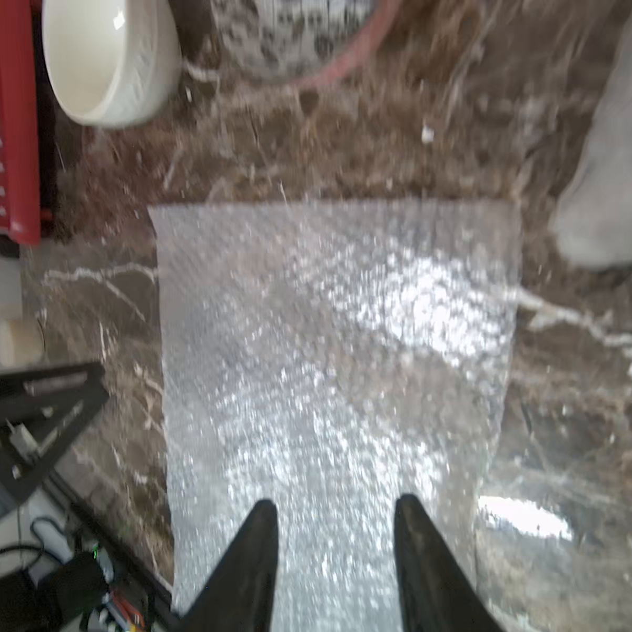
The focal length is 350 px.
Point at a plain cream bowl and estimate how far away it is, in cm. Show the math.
Pixel: (110, 42)
Opposite edges: (46, 63), (180, 63)
Apparent size = 180 - 46 = 134 px
True size ≈ 10.3 cm
Depth = focal length * true size / apparent size = 350 * 10.3 / 134 = 26.9 cm
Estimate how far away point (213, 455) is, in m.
0.329
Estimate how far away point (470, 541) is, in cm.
21.2
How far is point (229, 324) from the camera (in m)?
0.296
